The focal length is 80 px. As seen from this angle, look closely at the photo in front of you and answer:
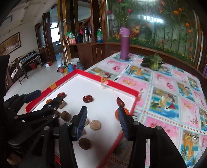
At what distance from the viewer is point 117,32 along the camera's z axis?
1.180m

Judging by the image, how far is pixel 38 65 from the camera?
9.191ft

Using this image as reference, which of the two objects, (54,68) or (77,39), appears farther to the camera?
(54,68)

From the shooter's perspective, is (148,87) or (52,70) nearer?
(148,87)

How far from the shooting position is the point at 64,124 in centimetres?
7.1

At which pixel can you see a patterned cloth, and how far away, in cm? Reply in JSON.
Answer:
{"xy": [168, 90], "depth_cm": 25.2}

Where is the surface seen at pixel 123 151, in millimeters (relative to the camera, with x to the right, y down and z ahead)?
(43, 133, 123)

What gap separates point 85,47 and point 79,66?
43.1 cm

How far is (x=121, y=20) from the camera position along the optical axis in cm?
97.6

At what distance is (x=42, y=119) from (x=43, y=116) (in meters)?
0.014

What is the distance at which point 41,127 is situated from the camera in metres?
0.063

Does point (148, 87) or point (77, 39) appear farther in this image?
point (77, 39)

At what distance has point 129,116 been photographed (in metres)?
0.093

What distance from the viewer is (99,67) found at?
400 mm

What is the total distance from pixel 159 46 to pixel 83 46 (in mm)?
1424

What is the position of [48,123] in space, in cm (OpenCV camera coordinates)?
(-6.4, 4.3, 7.2)

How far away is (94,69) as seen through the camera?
0.381 metres

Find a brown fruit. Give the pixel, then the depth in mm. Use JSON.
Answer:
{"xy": [85, 143], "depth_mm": 120}

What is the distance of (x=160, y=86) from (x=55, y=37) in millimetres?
5558
